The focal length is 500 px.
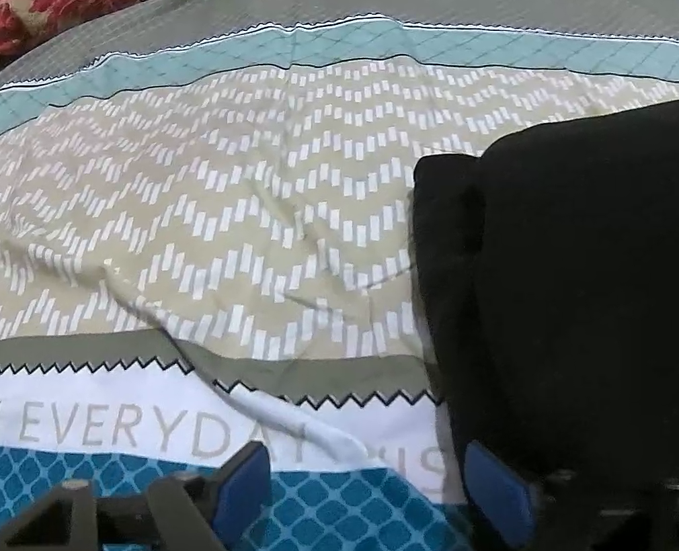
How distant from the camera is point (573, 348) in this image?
13.3 cm

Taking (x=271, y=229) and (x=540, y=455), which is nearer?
(x=540, y=455)

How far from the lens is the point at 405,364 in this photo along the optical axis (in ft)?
0.639

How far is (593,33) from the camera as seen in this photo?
0.407m

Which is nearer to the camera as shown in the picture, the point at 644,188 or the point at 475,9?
the point at 644,188

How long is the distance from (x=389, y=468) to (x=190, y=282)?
0.414ft

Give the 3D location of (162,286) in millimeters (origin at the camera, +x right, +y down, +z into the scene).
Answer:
(-85, 4, 230)

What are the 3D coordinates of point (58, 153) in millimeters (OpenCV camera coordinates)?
(-212, -98, 330)

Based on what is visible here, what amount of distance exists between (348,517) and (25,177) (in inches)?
12.81

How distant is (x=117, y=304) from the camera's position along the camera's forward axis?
0.750 feet

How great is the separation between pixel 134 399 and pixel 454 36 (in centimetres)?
38.5

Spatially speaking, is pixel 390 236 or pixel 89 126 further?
pixel 89 126

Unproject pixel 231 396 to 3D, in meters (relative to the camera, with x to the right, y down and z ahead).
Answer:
(-0.043, 0.047, 0.192)

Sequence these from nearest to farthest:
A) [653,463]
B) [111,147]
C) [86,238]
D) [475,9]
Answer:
[653,463]
[86,238]
[111,147]
[475,9]

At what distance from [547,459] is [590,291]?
5.4 centimetres

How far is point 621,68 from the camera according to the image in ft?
1.179

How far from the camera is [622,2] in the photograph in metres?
0.464

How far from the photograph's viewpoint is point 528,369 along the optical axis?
137 millimetres

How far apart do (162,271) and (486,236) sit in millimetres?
154

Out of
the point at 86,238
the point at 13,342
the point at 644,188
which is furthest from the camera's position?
the point at 86,238

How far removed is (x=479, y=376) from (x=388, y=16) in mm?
389

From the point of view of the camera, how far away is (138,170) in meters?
0.297

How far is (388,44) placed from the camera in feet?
1.284
